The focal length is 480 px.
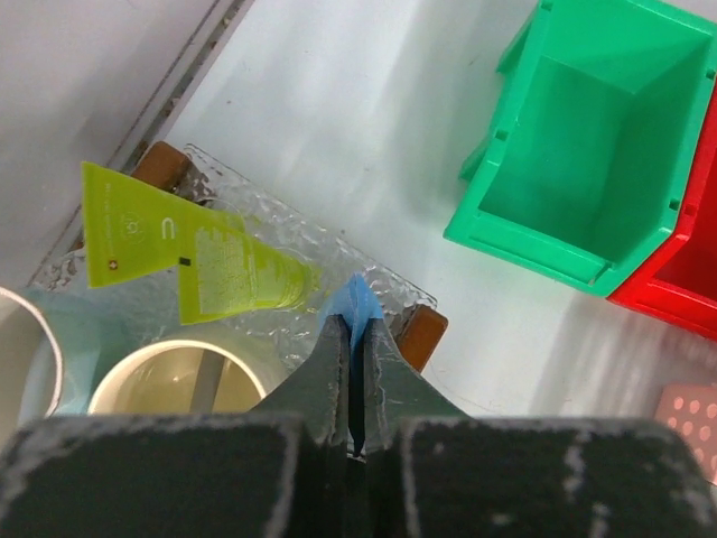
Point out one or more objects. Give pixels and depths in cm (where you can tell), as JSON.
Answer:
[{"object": "yellow-green tube", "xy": [192, 252], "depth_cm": 18.2}, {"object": "small blue tube", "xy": [354, 304], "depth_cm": 13.3}, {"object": "white ceramic mug", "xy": [46, 359]}, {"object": "thin silvery brush", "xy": [206, 376], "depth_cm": 29.2}, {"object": "clear patterned glass disc", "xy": [338, 241]}, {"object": "cream ceramic mug", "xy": [158, 349], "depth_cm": 24.1}]

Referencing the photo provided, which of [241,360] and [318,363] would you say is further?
[241,360]

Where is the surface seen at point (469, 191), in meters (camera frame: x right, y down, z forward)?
(0.068, -0.048, 0.294)

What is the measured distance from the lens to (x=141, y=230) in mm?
202

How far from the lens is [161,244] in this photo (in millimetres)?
213

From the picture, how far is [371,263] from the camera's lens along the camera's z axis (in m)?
0.276

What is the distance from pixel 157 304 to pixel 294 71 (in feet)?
0.636

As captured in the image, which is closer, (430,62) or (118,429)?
(118,429)

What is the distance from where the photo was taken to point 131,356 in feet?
0.779

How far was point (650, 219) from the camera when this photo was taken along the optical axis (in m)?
0.291

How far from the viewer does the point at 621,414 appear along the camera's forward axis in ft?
1.137

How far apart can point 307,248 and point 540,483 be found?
0.248 meters

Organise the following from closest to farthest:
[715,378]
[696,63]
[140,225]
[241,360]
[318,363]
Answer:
[318,363] → [140,225] → [241,360] → [696,63] → [715,378]

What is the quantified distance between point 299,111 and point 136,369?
0.683 ft

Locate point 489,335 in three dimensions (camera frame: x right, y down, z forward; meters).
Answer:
(0.094, 0.048, 0.345)

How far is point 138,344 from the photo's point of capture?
0.318 m

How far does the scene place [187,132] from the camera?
346 millimetres

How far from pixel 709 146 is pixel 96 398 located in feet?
1.221
